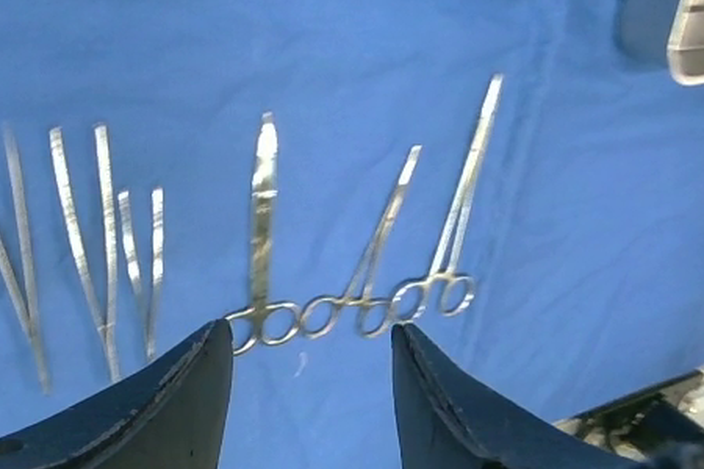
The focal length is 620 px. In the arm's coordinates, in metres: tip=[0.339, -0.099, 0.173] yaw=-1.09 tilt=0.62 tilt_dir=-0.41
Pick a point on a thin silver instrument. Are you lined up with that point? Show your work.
Thin silver instrument: pixel (27, 304)
Going straight down, the gripper lands at: (156, 147)
Error right in the picture ~ -0.066 m
Error up in the picture ~ -0.062 m
Picture right, in the arm's axes = (cos(yaw), sin(yaw)) = (cos(-1.09), sin(-1.09)) = (0.462, -0.887)
Picture up, in the arm's axes = (-sin(yaw), cos(yaw)) = (0.887, 0.462)
Move = error right * picture right + error up * picture up = -0.066 * (0.462, -0.887) + (-0.062) * (0.887, 0.462) = (-0.085, 0.030) m
Goal = tip + move = (0.339, -0.099) + (-0.085, 0.030) = (0.254, -0.069) m
Length of the move = sqrt((-0.085)**2 + 0.030**2) = 0.090 m
Lined up (within 0.02 m)? 0.090 >= 0.02, so no
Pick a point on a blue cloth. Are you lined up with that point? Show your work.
Blue cloth: pixel (653, 213)
Going straight down, the gripper lands at: (156, 147)
Error right in the picture ~ 0.377 m
Error up in the picture ~ -0.116 m
Picture right, in the arm's axes = (cos(yaw), sin(yaw)) = (cos(-1.09), sin(-1.09)) = (0.462, -0.887)
Picture up, in the arm's axes = (-sin(yaw), cos(yaw)) = (0.887, 0.462)
Move = error right * picture right + error up * picture up = 0.377 * (0.462, -0.887) + (-0.116) * (0.887, 0.462) = (0.071, -0.388) m
Goal = tip + move = (0.339, -0.099) + (0.071, -0.388) = (0.410, -0.487) m
Length of the move = sqrt(0.071**2 + (-0.388)**2) = 0.394 m
Lined up (within 0.02 m)? 0.394 >= 0.02, so no
